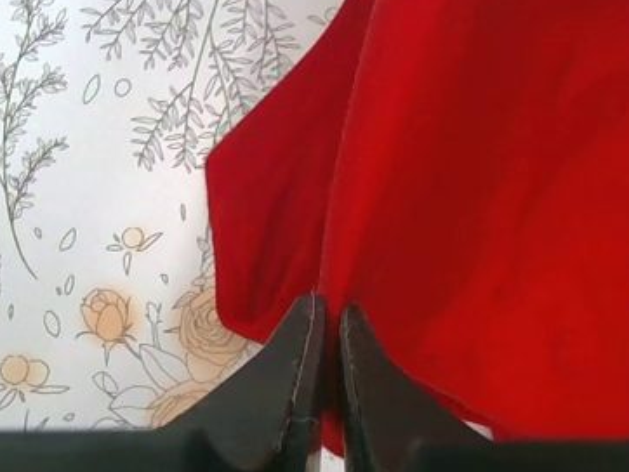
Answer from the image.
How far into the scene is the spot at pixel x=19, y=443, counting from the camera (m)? 0.034 metres
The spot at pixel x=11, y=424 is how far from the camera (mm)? 248 millimetres
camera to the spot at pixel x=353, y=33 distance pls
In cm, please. 25.0 centimetres
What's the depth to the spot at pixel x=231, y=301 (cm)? 24.7 centimetres
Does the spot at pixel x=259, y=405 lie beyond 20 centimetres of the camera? no
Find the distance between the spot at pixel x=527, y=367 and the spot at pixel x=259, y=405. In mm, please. 171 millimetres
